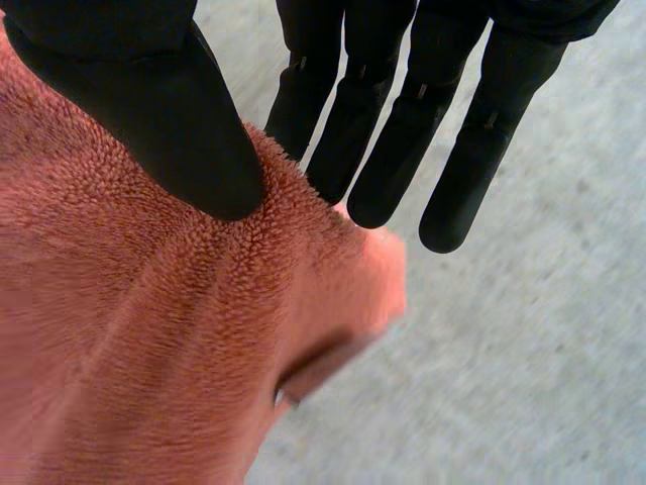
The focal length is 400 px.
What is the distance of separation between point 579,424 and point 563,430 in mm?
18

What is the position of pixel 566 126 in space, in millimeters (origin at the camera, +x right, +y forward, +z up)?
(272, 433, 123)

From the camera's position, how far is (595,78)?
43.2cm

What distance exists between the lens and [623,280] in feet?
1.366

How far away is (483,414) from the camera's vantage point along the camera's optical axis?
45.7cm

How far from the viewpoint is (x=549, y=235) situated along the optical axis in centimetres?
43.5

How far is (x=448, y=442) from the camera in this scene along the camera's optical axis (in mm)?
471

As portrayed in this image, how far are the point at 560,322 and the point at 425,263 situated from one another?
0.157m

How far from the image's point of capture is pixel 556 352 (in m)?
0.432

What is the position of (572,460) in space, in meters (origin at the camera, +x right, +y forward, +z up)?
(0.276, 0.428, -0.240)

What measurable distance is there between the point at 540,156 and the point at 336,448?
0.433 meters

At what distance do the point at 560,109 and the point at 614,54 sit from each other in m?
0.080

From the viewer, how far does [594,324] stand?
42.3 cm

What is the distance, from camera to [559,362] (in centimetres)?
43.0

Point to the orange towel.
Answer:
(151, 344)
